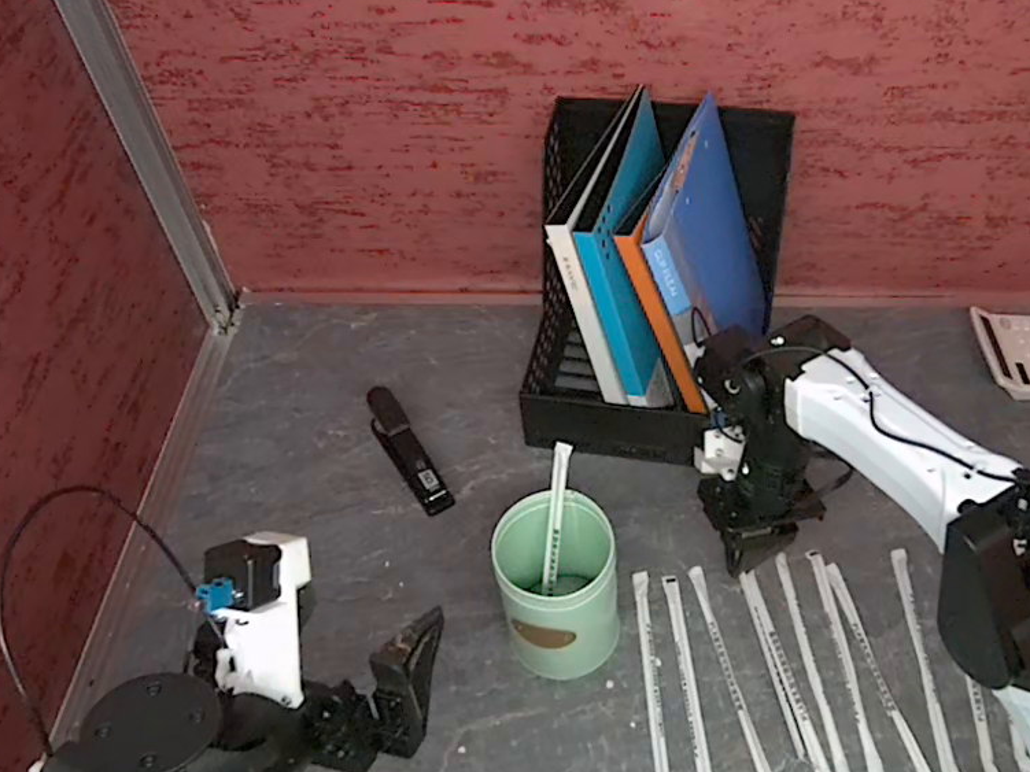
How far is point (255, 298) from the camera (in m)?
1.260
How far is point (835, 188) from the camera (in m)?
1.126
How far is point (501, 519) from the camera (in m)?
0.854
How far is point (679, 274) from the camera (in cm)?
89.4
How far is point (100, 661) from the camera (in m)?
0.982
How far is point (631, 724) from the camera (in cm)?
89.5
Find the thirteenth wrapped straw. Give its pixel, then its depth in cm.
(756, 738), 88.9 cm
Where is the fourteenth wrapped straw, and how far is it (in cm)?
(686, 684), 91.8 cm
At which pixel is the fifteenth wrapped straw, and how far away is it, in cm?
(643, 598), 97.5 cm
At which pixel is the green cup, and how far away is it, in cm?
(561, 634), 85.5 cm
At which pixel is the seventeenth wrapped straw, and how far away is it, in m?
(564, 453), 0.854 m
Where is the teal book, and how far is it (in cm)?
(620, 305), 92.2 cm
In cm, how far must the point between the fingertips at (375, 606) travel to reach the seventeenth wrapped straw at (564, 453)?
24.9
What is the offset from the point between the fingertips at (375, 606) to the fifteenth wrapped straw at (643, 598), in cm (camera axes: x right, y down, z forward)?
17.3, 6.2, 32.9
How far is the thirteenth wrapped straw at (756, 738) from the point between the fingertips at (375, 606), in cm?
40.3
